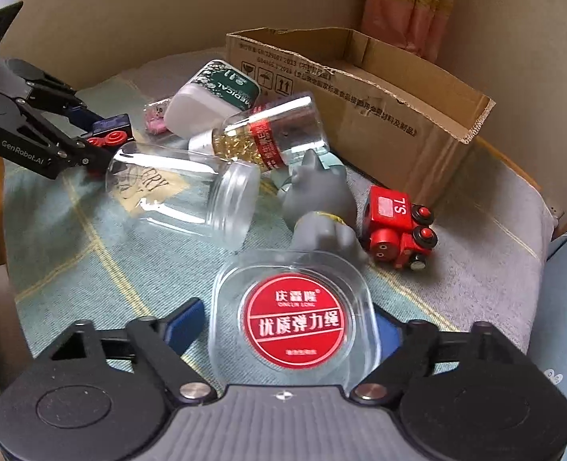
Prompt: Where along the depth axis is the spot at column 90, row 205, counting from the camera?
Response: 19.3 cm

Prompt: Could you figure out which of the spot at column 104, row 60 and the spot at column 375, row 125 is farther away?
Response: the spot at column 104, row 60

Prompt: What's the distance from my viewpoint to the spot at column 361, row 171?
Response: 25.7 cm

